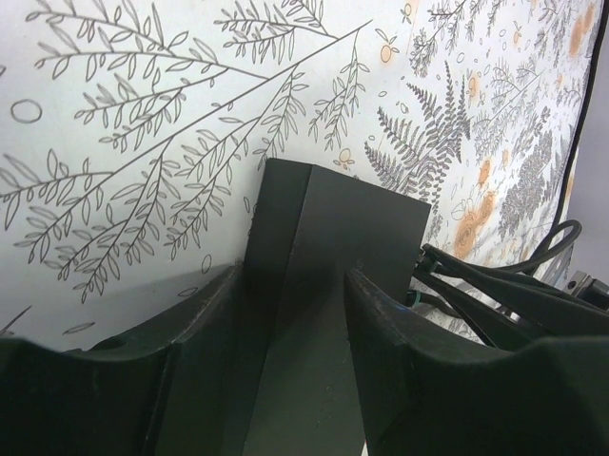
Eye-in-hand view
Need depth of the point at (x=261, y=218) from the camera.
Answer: Roughly 14.7 cm.
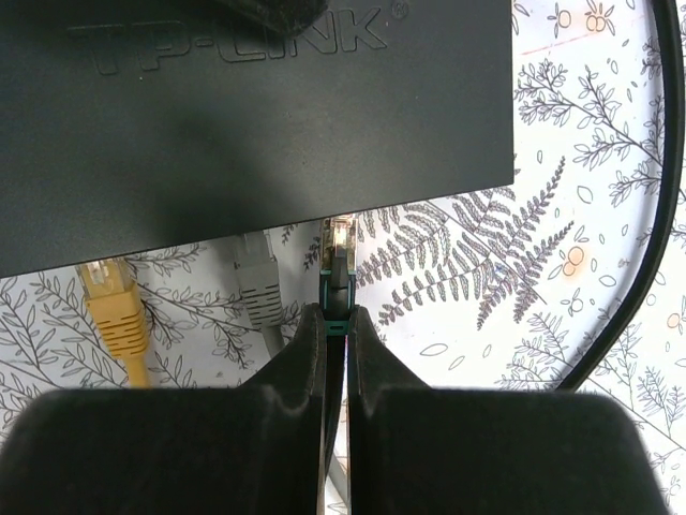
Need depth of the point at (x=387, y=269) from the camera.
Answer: Roughly 16.1 cm.
